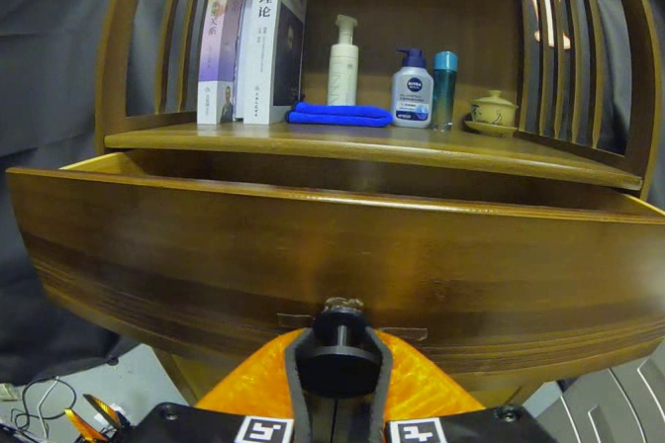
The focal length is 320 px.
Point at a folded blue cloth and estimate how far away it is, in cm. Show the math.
Location: (339, 115)
Edge pixels: (288, 112), (393, 117)
Span in pixels = √((393 − 288)² + (117 − 112)²) = 105 px
Real span ≈ 13.8 cm
Distance from the camera = focal length × real span ÷ span in pixels = 320 × 13.8 ÷ 105 = 42.1 cm
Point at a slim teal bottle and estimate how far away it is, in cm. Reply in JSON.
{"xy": [444, 89], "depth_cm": 44.5}
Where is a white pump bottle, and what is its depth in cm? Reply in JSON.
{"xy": [342, 62], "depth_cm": 43.8}
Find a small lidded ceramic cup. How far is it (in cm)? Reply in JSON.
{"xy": [492, 110], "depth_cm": 44.6}
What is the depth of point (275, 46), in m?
0.35
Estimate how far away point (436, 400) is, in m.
0.08
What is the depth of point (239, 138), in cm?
25.2
